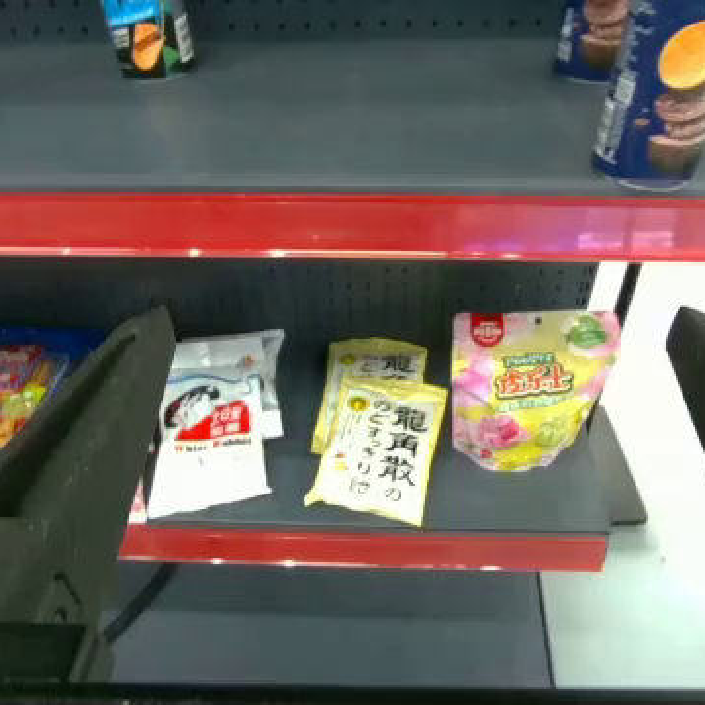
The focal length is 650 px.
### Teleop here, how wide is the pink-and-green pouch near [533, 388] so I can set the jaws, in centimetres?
16.4 cm, roughly.

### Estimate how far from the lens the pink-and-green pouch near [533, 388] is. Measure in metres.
Depth: 0.689 m.

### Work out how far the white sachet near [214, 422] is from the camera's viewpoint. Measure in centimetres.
That's 75.2 cm.

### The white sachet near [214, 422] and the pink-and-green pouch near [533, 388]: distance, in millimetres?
It comes to 363 mm.

